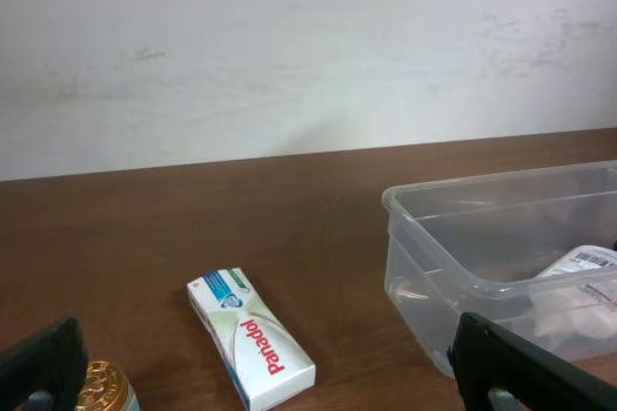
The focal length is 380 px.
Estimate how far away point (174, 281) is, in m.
0.378
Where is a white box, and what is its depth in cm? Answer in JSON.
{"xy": [267, 362], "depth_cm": 26.1}
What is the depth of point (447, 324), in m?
0.261
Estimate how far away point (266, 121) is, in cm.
61.9
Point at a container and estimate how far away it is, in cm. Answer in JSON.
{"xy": [484, 228], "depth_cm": 36.1}
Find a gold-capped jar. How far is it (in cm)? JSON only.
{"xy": [108, 395], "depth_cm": 21.4}
